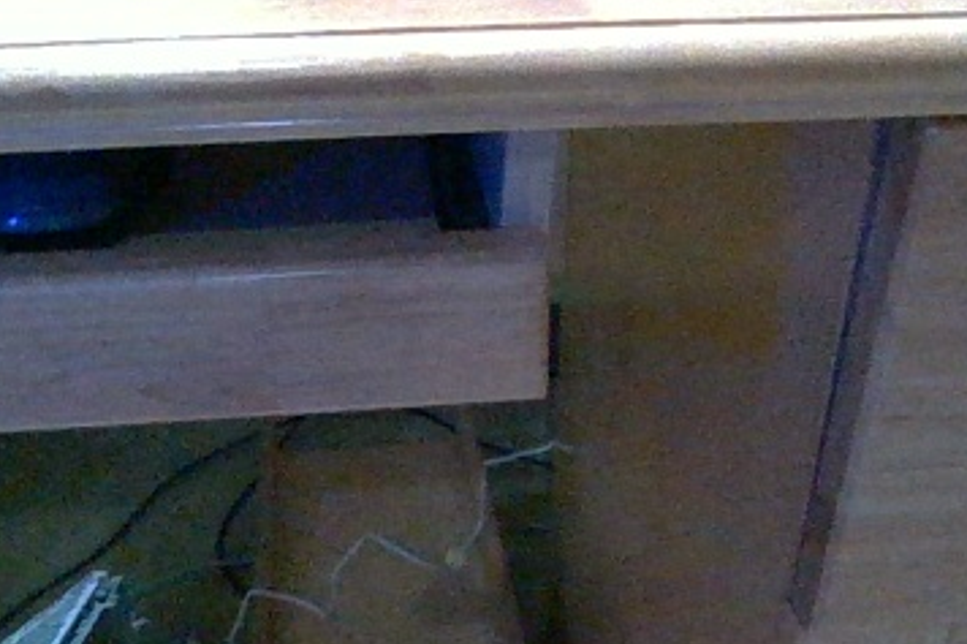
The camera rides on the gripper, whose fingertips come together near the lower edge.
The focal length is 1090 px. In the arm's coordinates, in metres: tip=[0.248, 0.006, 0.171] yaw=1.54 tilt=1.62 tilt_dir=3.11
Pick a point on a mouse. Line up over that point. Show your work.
Mouse: at (50, 205)
Where the gripper would land: (558, 617)
Offset right in the picture: about -0.122 m
Offset up in the picture: about 0.196 m
Picture right, in the arm's axes = (cos(yaw), sin(yaw)) = (cos(1.54), sin(1.54)) = (0.031, 1.000)
Picture up, in the arm's axes = (-sin(yaw), cos(yaw)) = (-1.000, 0.031)
Move = offset right * picture right + offset up * picture up = -0.122 * (0.031, 1.000) + 0.196 * (-1.000, 0.031) = (-0.200, -0.116) m
Goal = tip + move = (0.248, 0.006) + (-0.200, -0.116) = (0.048, -0.110) m
Distance to move = sqrt((-0.200)^2 + (-0.116)^2) = 0.231 m
Already lined up (within 0.02 m)? 0.231 >= 0.02, so no
